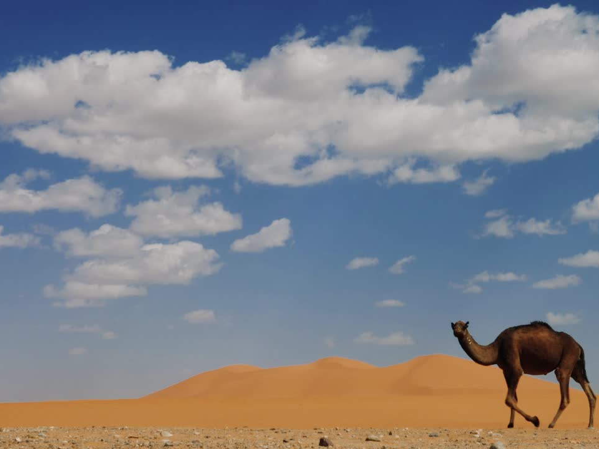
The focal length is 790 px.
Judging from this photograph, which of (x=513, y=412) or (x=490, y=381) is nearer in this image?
(x=513, y=412)

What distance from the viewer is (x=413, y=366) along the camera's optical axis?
57.2 m

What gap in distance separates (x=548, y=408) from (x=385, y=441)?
22587 mm

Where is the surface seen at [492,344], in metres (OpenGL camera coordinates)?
(6.01, -3.74, -24.46)

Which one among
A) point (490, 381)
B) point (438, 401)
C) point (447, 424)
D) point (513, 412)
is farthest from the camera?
point (490, 381)

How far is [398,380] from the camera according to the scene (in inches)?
2145

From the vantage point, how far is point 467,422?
3046 centimetres

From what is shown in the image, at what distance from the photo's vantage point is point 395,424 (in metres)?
30.4

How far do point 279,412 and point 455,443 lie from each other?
17.9 m

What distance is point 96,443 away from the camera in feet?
54.5

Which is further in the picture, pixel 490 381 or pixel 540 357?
pixel 490 381

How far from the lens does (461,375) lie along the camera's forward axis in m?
55.3

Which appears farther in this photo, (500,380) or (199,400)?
(500,380)

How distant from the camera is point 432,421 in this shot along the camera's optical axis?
3154 cm

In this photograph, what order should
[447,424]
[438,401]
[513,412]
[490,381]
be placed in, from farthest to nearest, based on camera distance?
[490,381]
[438,401]
[447,424]
[513,412]

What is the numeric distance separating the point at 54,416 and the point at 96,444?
1976cm

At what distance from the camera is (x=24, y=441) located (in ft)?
55.8

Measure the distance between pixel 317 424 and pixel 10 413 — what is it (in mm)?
15024

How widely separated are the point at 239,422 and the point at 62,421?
777 centimetres

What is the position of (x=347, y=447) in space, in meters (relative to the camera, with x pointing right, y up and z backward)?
(0.97, -4.45, -15.75)

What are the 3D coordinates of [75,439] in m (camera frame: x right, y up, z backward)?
(-4.96, -4.77, -17.65)

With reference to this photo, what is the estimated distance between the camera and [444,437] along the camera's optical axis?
63.0 ft

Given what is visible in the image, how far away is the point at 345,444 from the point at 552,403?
25299 mm
